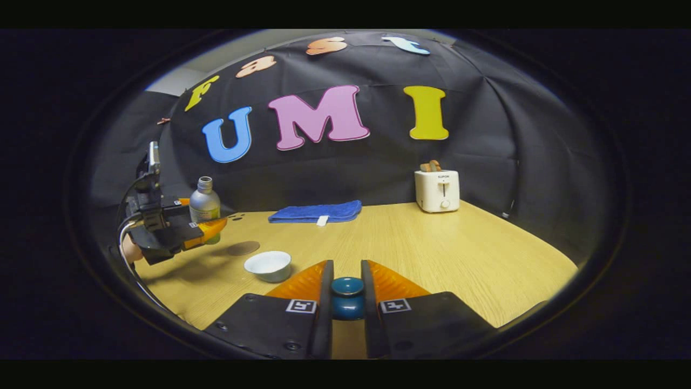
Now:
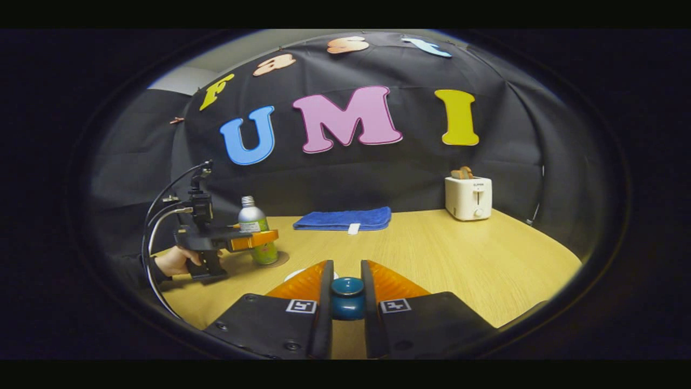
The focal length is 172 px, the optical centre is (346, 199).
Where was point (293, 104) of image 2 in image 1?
[269, 104]
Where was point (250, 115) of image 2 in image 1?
[230, 116]
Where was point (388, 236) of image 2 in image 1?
[355, 228]
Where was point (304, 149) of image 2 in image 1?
[278, 146]
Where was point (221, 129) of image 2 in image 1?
[203, 129]
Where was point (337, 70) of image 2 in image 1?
[312, 71]
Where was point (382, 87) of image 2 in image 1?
[352, 86]
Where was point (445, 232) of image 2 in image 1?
[412, 224]
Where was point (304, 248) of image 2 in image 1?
[276, 240]
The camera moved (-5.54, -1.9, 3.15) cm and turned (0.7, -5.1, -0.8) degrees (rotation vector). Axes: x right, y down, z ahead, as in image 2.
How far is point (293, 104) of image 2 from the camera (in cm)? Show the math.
Match in image 1: (269, 104)
Lens distortion: too large to triangulate
Depth by eye ≈ 60.4 cm
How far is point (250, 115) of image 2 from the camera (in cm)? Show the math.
Match in image 1: (230, 116)
Lens distortion: too large to triangulate
Depth by eye ≈ 66.1 cm
